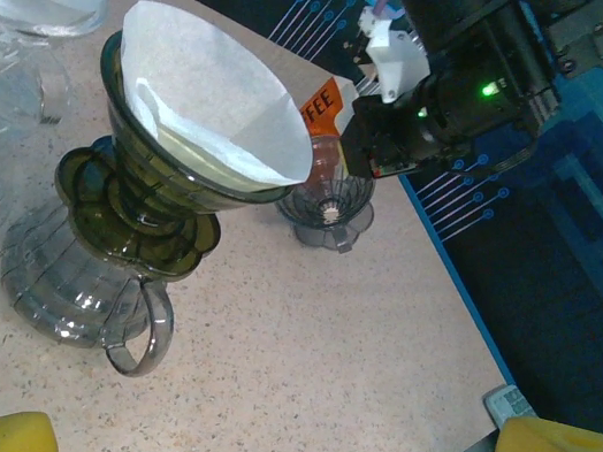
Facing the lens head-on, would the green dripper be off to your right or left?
right

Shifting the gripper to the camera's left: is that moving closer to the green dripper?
yes

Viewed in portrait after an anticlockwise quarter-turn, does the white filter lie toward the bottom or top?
bottom

